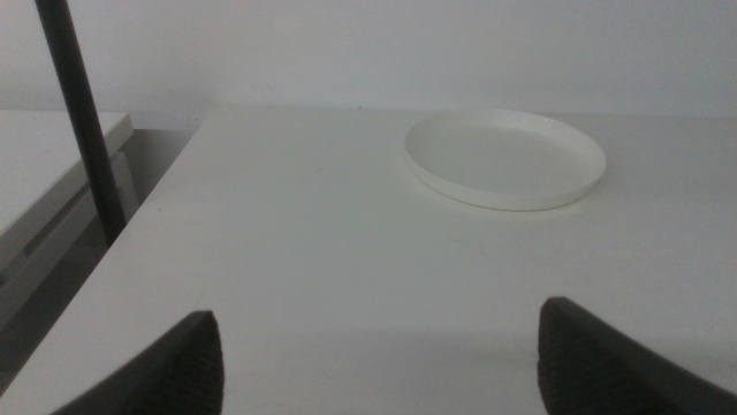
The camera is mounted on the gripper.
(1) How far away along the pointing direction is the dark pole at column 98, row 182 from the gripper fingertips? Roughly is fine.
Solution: approx. 31 centimetres
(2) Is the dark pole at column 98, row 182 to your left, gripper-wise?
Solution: yes
